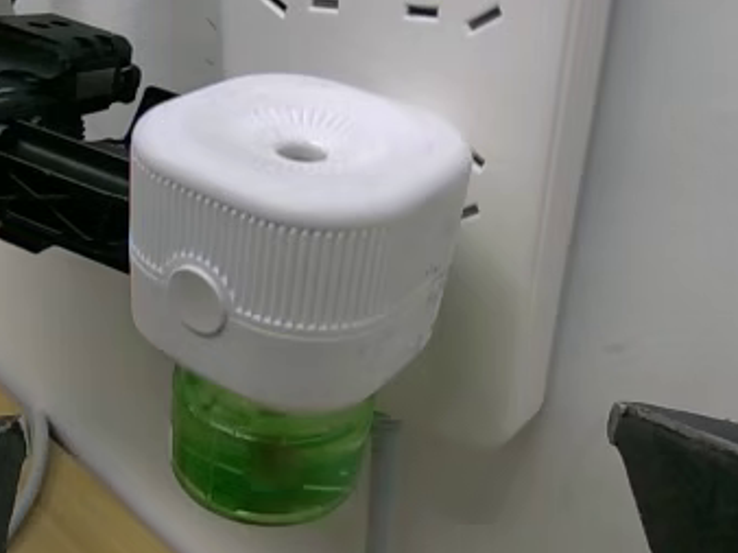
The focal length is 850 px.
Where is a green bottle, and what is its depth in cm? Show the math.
Pixel: (258, 464)
Opposite edges: (173, 438), (358, 470)
Size in pixels = sqrt((358 - 173)^2 + (470 - 438)^2) = 188 px
Physical size ≈ 4.2 cm
Depth = focal length * physical size / size in pixels = 850 * 4.2 / 188 = 19.0 cm
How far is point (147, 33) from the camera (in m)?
0.29
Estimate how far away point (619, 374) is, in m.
0.20
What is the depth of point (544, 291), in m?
0.19
